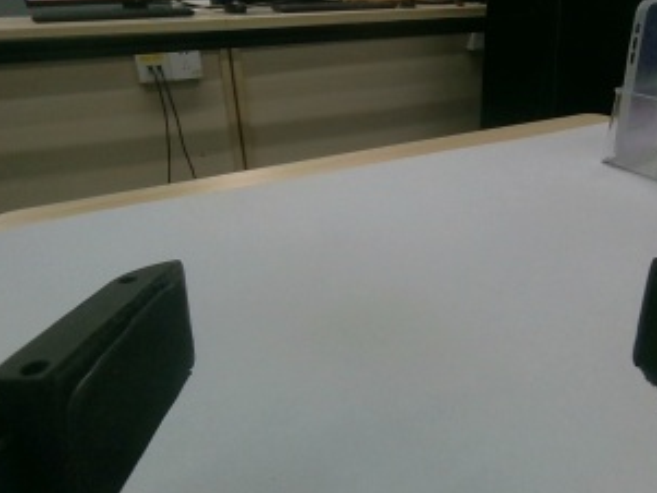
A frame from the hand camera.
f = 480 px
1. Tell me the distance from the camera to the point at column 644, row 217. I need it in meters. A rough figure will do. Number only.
0.36
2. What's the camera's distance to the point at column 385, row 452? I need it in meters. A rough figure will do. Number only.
0.19
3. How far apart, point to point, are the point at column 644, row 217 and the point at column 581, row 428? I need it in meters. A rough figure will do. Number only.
0.24
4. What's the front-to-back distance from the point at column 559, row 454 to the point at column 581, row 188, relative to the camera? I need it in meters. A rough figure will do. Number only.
0.22
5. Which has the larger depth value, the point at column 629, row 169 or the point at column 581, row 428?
point at column 629, row 169
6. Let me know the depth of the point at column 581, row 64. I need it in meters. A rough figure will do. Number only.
1.15
